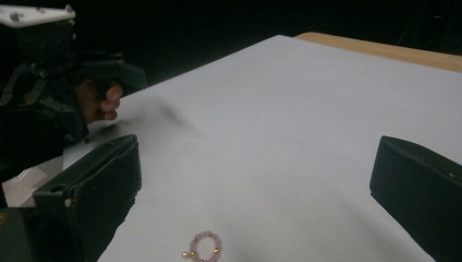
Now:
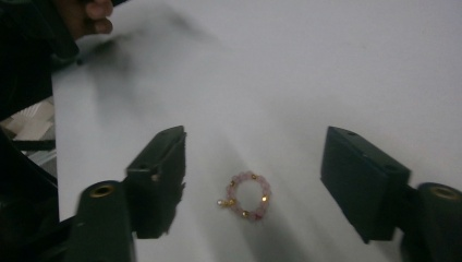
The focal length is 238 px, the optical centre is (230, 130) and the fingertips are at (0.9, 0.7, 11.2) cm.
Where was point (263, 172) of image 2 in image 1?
[218, 231]
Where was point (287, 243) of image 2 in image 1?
out of view
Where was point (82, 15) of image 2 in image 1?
[96, 108]
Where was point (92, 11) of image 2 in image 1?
[104, 106]
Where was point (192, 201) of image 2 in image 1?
[164, 253]
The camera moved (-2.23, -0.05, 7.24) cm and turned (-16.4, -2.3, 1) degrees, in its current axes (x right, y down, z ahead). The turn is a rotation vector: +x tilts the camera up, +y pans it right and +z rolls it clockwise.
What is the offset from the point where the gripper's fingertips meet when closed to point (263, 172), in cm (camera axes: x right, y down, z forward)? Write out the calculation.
Same point in image 1: (218, 231)
Lens distortion: small
Corrected for the turn = (218, 231) rotated by (16.4, 2.3, -1) degrees = (229, 158)
Shift in x = 229 − 263 = -34 px
Pixels from centre = 229 − 230 = -1 px
Depth = (focal length × move right − pixels from centre × move ahead) ÷ shift = (238 × (-2.23) − (-1) × 7.24) ÷ (-34) = (-530.74 − (-7.24)) ÷ (-34) = -523.5 ÷ (-34) = 15.4 cm
Right of the camera = (x − centre x) × depth ÷ focal length = (263 − 230) × 15.4 ÷ 238 = 2.1 cm
Down from the camera = (y − centre y) × depth ÷ focal length = (172 − 130) × 15.4 ÷ 238 = 2.7 cm
Offset = (right, down, depth) − fingertips = (2.1, 2.7, 15.4) − (0.9, 0.7, 11.2) = (1.2, 2.0, 4.2) cm
If I closed now, would that point be between the fingertips? no
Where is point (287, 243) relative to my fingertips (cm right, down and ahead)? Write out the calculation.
Same point in image 1: out of view, so can't triangulate
Estimated depth ≈ 12.3 cm
Right of the camera = (x − centre x) × depth ÷ focal length = (287 − 230) × 12.3 ÷ 238 = 2.9 cm
Down from the camera = (y − centre y) × depth ÷ focal length = (243 − 130) × 12.3 ÷ 238 = 5.8 cm
Offset = (right, down, depth) − fingertips = (2.9, 5.8, 12.3) − (0.9, 0.7, 11.2) = (2.0, 5.1, 1.1) cm
If I closed now, would that point be between the fingertips? no
